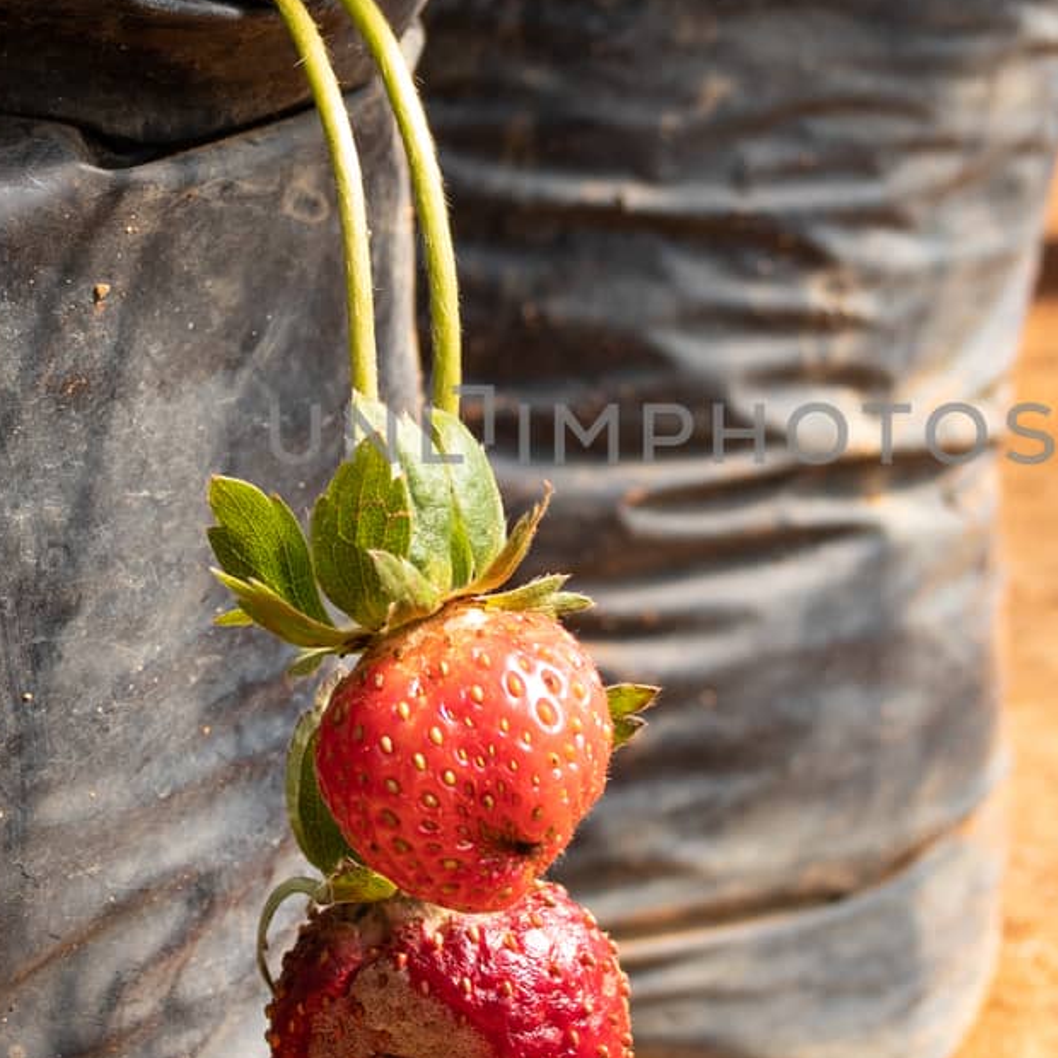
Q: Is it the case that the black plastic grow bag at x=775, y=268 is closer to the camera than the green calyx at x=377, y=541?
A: Nope
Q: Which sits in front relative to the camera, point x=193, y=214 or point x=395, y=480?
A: Point x=395, y=480
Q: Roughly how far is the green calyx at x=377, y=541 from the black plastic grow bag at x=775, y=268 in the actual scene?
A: 9.0 inches
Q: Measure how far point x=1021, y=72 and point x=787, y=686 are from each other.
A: 4.0 inches
